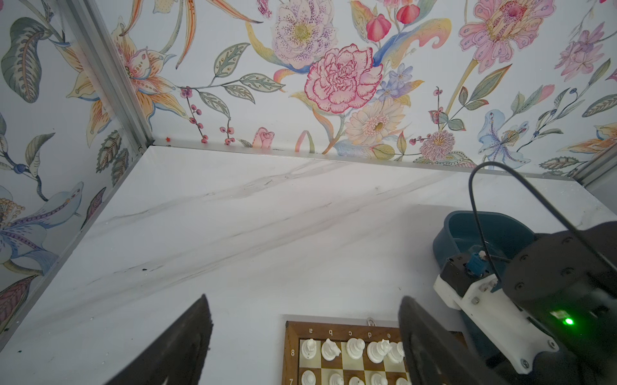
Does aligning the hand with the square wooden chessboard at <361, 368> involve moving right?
Yes
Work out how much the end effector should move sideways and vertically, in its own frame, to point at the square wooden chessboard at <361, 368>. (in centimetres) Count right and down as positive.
6.7, 20.4
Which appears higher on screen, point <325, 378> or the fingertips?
The fingertips
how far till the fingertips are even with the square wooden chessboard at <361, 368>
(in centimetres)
7.6
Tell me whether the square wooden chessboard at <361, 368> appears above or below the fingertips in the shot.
Below
